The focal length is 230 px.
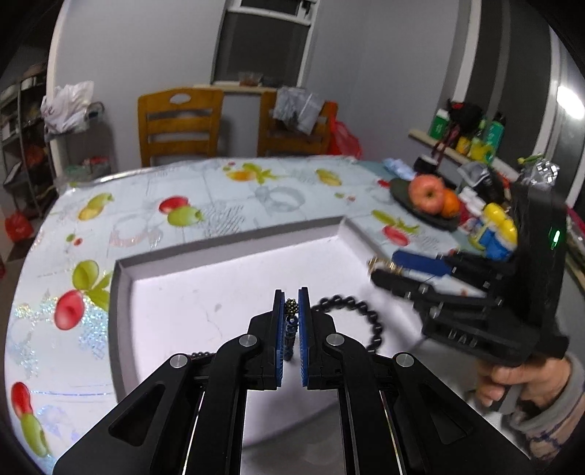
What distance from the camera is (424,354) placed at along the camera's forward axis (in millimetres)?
198

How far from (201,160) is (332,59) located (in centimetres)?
115.8

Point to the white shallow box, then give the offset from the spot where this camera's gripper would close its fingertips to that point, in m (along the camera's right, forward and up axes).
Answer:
(233, 249), offset (-0.067, 0.119, 0.026)

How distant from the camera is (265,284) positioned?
24.1 centimetres

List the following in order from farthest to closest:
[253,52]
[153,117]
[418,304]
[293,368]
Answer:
[253,52]
[153,117]
[293,368]
[418,304]

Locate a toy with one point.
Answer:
(494, 227)

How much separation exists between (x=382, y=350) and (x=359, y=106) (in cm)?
142.3

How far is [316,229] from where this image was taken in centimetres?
30.1

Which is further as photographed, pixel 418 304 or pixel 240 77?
pixel 240 77

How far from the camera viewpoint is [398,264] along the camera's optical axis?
20.0 cm

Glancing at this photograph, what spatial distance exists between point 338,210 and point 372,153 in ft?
3.288

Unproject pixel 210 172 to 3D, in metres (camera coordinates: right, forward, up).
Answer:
(-0.170, 0.425, 0.142)

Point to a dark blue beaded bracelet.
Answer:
(290, 336)

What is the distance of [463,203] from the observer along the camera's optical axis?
1.464 feet

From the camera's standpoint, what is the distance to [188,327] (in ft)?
0.602

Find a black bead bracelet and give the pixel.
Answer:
[362, 318]

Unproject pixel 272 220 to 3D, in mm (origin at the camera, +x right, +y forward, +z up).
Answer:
(-30, 337, 31)

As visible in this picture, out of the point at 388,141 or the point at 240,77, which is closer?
the point at 240,77

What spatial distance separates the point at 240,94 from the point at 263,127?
242mm

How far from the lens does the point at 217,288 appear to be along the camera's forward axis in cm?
22.4

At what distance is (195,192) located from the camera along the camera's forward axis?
36.2 centimetres
